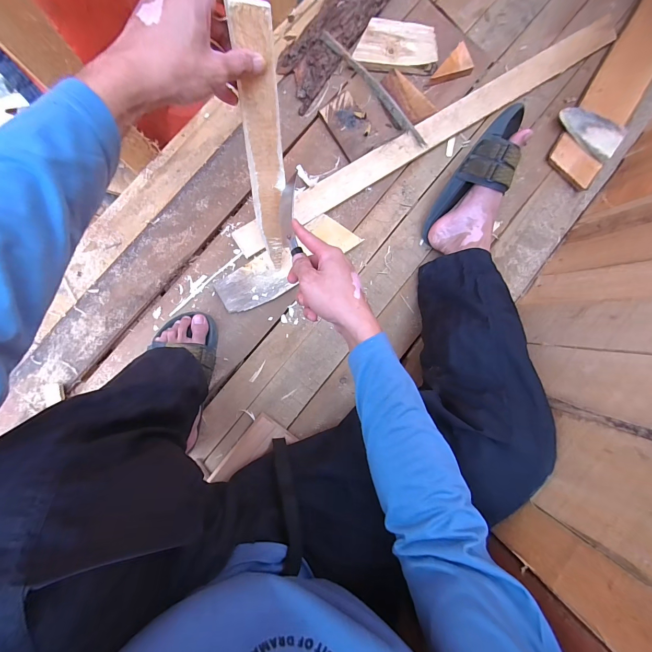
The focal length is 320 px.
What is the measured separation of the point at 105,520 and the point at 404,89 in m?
0.799

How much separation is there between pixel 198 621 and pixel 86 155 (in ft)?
1.121

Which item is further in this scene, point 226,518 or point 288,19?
point 288,19

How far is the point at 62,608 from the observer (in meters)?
0.148

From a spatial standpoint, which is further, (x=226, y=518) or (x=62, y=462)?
(x=226, y=518)

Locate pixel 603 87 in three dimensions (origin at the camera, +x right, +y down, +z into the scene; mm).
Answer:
(644, -553, 739)

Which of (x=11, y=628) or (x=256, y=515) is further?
(x=256, y=515)

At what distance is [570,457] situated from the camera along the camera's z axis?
0.374 m

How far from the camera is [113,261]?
1.912ft

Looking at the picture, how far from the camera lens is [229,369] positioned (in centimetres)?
61.0

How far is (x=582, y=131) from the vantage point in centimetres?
70.1

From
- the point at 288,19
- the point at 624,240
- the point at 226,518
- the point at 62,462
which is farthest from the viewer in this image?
the point at 288,19

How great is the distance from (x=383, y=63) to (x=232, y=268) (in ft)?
1.678

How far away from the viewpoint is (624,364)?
400 mm

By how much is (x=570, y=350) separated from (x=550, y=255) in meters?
0.333

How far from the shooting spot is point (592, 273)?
1.909ft

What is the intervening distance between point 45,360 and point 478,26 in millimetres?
1107

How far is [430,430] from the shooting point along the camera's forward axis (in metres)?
0.342

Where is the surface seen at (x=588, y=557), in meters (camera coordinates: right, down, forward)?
(0.249, 0.219, 0.302)

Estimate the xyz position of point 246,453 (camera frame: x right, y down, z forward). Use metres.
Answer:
(-0.141, 0.228, 0.569)

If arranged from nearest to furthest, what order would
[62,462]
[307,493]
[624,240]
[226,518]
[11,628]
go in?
[11,628] → [62,462] → [226,518] → [307,493] → [624,240]

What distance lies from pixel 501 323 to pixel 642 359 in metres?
0.158

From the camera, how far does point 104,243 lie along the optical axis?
581 mm
